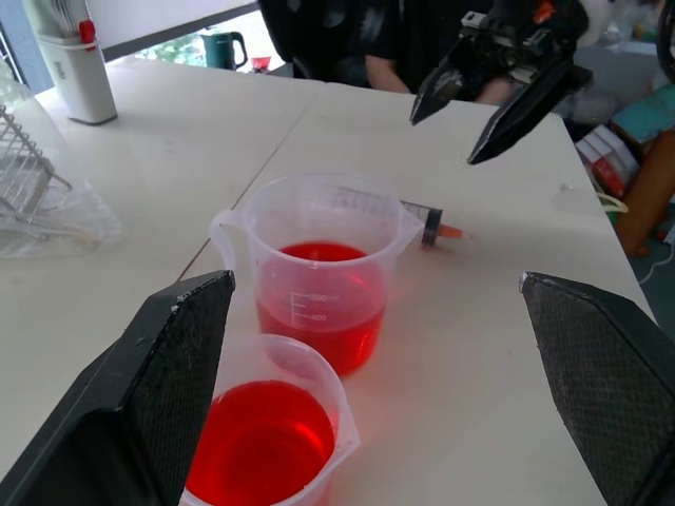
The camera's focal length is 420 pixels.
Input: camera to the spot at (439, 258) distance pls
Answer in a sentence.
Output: Its depth is about 37.1 centimeters.
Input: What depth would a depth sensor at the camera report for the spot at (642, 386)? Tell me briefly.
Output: Somewhere near 6.1 centimeters.
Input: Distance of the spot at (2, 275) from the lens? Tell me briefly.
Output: About 33.0 centimeters.
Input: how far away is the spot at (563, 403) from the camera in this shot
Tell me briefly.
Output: Estimated at 8.3 centimeters.
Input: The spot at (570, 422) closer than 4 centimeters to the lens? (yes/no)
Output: no
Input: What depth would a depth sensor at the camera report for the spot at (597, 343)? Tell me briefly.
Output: Around 7.2 centimeters.
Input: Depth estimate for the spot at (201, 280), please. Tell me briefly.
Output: Around 8.8 centimeters.
